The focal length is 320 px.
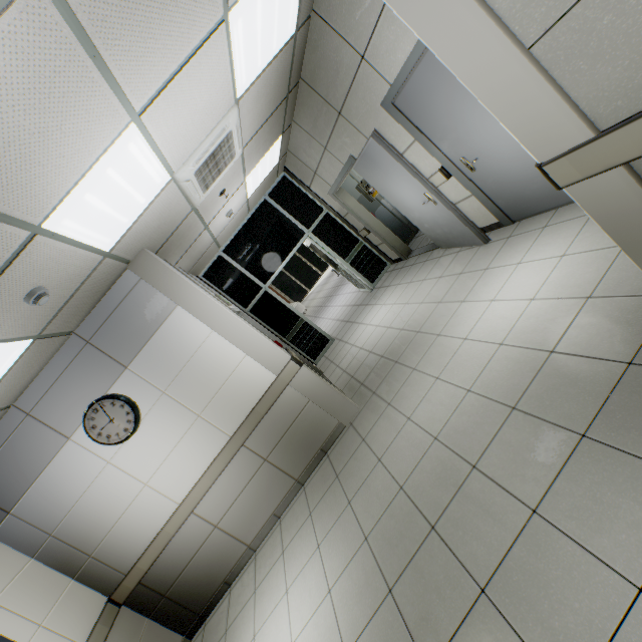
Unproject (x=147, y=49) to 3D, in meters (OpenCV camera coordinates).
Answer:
(-1.03, -1.62, 1.92)

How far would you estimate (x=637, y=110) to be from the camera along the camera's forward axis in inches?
50.3

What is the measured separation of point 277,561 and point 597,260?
421 centimetres

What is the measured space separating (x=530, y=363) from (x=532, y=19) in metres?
2.04

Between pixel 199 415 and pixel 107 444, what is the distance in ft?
3.29

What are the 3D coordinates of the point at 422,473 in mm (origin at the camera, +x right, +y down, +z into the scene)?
(822, 1235, 2592)

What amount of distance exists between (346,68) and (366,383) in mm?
3912

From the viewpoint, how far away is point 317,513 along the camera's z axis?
137 inches

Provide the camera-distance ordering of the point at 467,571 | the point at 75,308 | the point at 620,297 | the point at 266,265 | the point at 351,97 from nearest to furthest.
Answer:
the point at 467,571, the point at 620,297, the point at 75,308, the point at 351,97, the point at 266,265

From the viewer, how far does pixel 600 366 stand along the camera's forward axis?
77.4 inches

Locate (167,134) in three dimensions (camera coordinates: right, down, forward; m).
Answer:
(-1.27, -1.53, 2.64)

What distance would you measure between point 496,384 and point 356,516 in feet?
5.58

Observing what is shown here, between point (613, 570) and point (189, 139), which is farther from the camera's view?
point (189, 139)

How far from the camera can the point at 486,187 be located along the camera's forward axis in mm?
3820

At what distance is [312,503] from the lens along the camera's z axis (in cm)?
370

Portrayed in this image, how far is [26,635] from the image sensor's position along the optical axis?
303cm

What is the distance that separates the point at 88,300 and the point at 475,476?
3935 mm

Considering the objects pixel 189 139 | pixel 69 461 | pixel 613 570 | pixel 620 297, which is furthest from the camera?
pixel 69 461

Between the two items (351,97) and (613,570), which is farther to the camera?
(351,97)

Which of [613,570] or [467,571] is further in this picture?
[467,571]

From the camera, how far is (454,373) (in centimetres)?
308

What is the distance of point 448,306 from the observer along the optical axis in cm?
404

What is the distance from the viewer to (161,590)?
3.90 m
